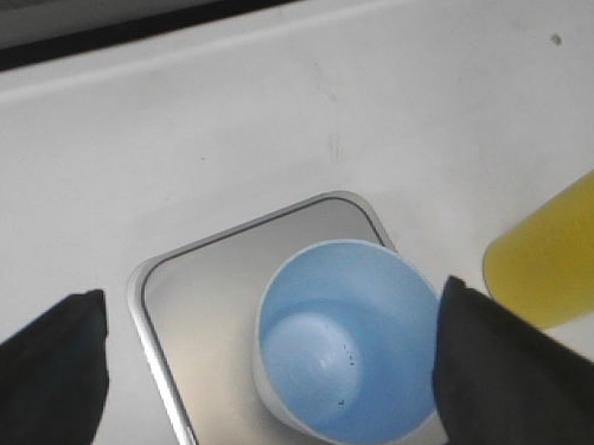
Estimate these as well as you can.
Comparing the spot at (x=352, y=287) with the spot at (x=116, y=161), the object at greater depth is the spot at (x=116, y=161).
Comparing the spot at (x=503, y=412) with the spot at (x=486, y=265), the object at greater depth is the spot at (x=486, y=265).
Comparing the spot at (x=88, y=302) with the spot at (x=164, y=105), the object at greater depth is the spot at (x=164, y=105).
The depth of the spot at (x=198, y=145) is 36 centimeters.
